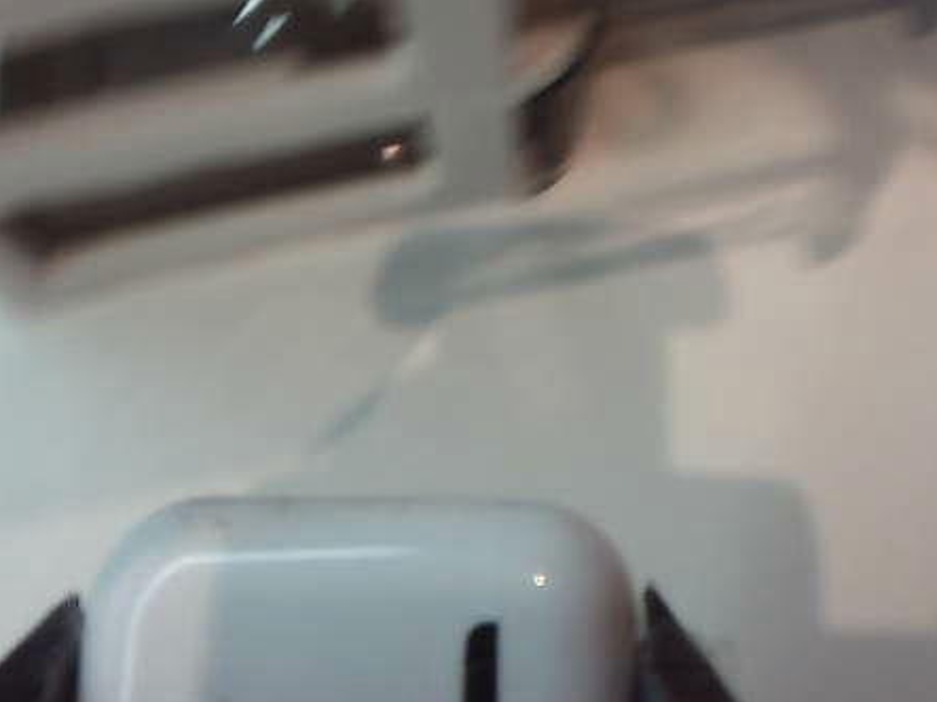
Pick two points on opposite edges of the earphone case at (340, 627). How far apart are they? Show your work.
Real size ≈ 4.9 cm
Edge pixels: (85, 627), (637, 627)
Size in the image = 637 - 85 = 552 px
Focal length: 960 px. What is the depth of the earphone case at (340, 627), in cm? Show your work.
Distance from the camera = focal length * real size / size in the image = 960 * 4.9 / 552 = 8.5 cm
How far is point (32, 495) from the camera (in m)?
0.233
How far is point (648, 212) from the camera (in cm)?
24.2
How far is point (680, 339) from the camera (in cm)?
23.0
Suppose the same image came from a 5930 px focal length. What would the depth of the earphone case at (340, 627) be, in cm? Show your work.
Distance from the camera = focal length * real size / size in the image = 5930 * 4.9 / 552 = 52.6 cm
